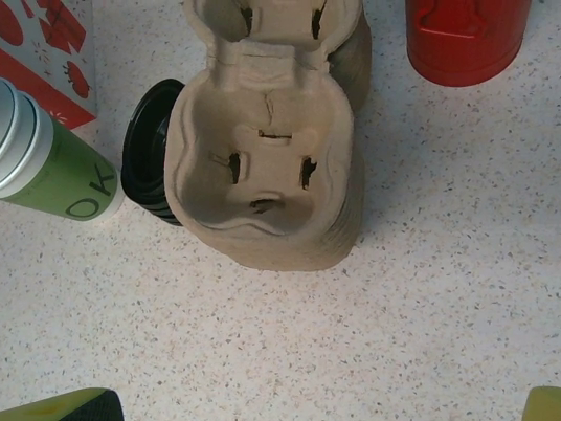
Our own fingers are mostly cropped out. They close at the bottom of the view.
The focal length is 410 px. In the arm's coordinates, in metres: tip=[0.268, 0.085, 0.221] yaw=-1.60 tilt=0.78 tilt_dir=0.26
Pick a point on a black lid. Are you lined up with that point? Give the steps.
Black lid: at (142, 183)
Going straight down, the gripper lands at: (399, 383)
Gap right in the image ≈ -0.188 m
Gap up in the image ≈ 0.154 m
Image right, in the arm's axes = (cos(yaw), sin(yaw)) = (cos(-1.60), sin(-1.60)) = (-0.029, -1.000)
Image up, in the arm's axes = (-sin(yaw), cos(yaw)) = (1.000, -0.029)
Move = gap right × image right + gap up × image up = -0.188 × (-0.029, -1.000) + 0.154 × (1.000, -0.029) = (0.159, 0.184) m
Goal = tip + move = (0.268, 0.085) + (0.159, 0.184) = (0.427, 0.269) m
Length of the move = √(0.159² + 0.184²) = 0.243 m
Lined up (within 0.02 m)? 0.243 ≥ 0.02, so no
